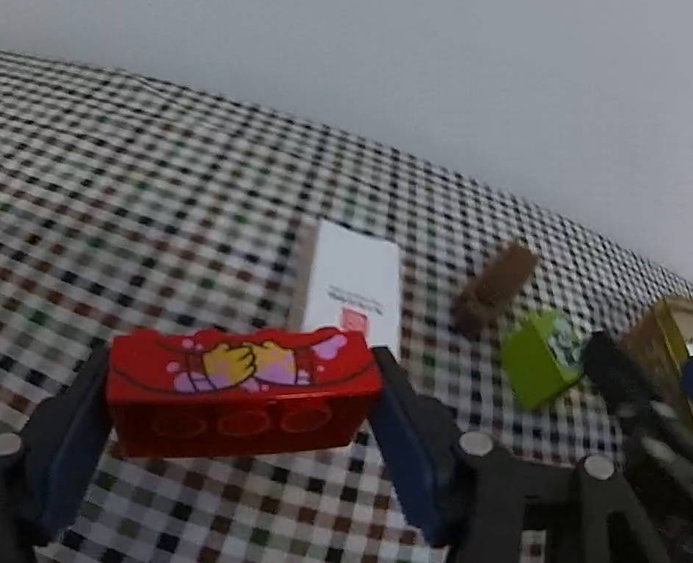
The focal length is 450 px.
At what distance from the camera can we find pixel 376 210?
0.270 metres

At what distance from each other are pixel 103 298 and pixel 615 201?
414mm

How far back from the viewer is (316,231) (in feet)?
0.657

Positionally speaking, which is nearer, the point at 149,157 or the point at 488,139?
the point at 149,157

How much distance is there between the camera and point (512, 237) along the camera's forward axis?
311 millimetres

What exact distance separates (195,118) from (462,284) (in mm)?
197

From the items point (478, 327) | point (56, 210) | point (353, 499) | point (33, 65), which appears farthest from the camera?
point (33, 65)

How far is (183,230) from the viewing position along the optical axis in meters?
0.205

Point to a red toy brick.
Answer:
(242,393)

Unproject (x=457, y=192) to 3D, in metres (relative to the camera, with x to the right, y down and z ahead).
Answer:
(0.084, -0.063, 0.323)

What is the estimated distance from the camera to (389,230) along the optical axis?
263 mm

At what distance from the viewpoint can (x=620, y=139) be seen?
0.321 metres

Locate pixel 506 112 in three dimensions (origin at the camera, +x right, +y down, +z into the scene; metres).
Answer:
(0.128, -0.123, 0.315)

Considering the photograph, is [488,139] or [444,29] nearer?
[444,29]

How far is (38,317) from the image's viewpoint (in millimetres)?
146

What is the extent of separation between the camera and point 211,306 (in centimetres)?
18.3

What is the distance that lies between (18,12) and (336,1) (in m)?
0.263

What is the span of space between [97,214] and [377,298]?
5.33 inches
